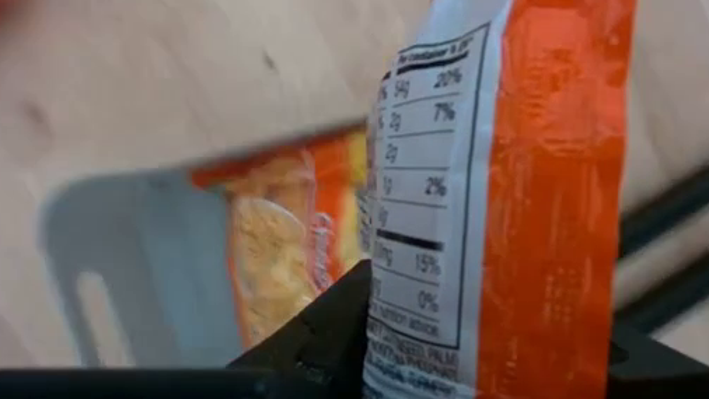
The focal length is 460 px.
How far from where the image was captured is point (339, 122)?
26.6 cm

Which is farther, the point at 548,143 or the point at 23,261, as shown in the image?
the point at 23,261

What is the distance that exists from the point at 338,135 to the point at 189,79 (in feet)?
0.29

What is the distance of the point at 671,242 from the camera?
282 mm

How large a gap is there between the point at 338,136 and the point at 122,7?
135mm

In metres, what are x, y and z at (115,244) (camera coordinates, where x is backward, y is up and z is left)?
(-0.260, -0.025, 0.132)

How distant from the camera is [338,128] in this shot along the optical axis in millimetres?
266

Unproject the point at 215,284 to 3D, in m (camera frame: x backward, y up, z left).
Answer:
(-0.266, -0.049, 0.080)

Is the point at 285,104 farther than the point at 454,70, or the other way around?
the point at 285,104

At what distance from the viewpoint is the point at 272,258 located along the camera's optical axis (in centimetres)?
23.4

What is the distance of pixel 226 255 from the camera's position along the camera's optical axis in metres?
0.27

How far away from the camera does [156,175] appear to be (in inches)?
10.21

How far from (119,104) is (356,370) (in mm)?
239

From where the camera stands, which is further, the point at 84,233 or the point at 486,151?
the point at 84,233

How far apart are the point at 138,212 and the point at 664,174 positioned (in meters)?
0.33

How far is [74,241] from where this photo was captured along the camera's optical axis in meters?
0.26

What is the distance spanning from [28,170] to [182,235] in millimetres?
87

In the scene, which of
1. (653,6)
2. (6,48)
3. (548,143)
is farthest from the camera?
(653,6)

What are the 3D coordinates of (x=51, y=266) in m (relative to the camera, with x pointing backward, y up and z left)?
(-0.258, -0.037, 0.166)

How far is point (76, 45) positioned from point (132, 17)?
33 mm

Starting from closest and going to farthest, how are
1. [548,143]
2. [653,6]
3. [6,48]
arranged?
1. [548,143]
2. [6,48]
3. [653,6]

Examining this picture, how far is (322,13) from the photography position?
0.855ft

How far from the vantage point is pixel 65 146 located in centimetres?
25.4
